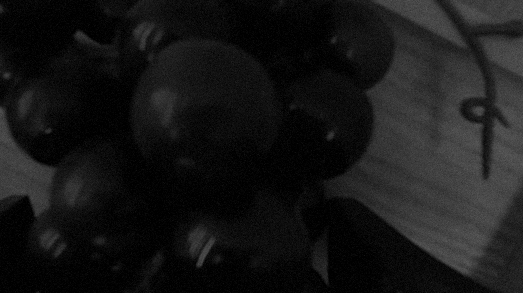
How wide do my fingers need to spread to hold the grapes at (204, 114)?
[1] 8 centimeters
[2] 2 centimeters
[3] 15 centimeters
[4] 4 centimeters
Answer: [2] 2 centimeters
